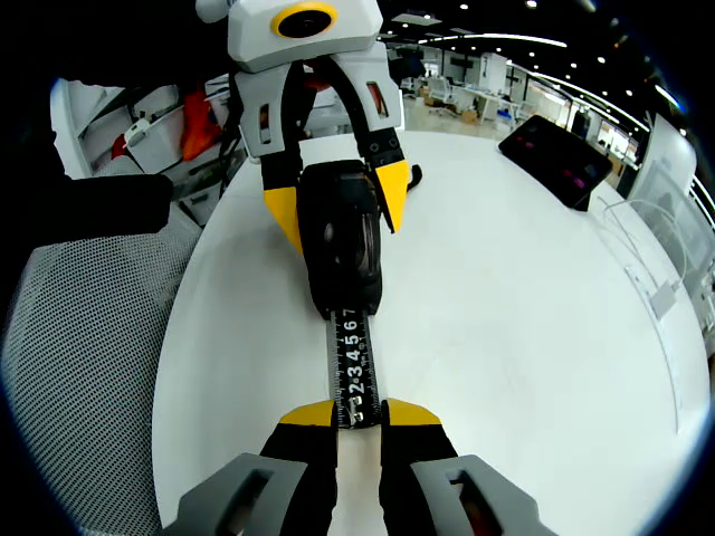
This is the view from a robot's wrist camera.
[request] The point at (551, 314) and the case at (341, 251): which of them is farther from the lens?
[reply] The farther one is the point at (551, 314).
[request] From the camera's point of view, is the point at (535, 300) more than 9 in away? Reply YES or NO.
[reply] NO
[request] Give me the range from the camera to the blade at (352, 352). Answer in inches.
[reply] 5.2 in, roughly.
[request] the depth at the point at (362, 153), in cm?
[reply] Roughly 13.3 cm from the viewpoint.
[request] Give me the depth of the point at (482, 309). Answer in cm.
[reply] 16.0 cm or so.
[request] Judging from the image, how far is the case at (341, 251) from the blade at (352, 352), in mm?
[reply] About 57 mm.
